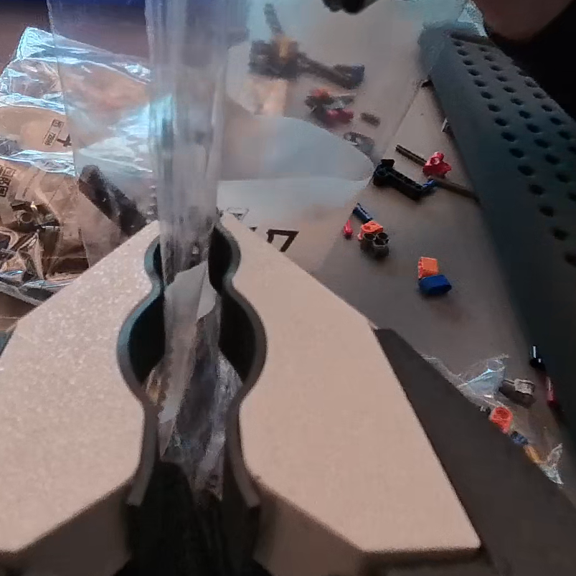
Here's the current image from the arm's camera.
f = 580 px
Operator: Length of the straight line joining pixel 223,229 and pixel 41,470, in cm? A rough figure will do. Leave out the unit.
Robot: 7
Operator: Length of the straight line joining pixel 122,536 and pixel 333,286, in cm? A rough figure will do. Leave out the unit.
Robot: 25
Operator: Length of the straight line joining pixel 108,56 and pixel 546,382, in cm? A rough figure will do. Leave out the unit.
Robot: 33
